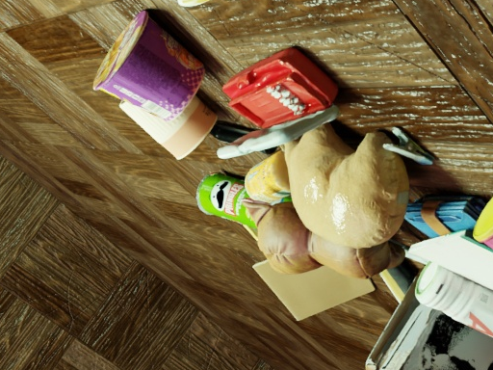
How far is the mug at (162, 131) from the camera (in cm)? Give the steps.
Endpoints: (121, 101), (184, 158)
True size ≈ 11.5 cm
Apparent size = sqrt((184 - 121)^2 + (158 - 101)^2) = 85 px
Focal length ≈ 880 px
Depth = focal length * true size / apparent size = 880 * 11.5 / 85 = 119.1 cm
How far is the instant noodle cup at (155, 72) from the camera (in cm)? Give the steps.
Endpoints: (111, 45), (189, 102)
True size ≈ 11.6 cm
Apparent size = sqrt((189 - 111)^2 + (102 - 45)^2) = 97 px
Depth = focal length * true size / apparent size = 880 * 11.6 / 97 = 105.2 cm
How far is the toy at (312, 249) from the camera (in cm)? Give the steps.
Endpoints: (246, 202), (402, 261)
True size ≈ 21.4 cm
Apparent size = sqrt((402 - 246)^2 + (261 - 202)^2) = 167 px
Depth = focal length * true size / apparent size = 880 * 21.4 / 167 = 112.8 cm
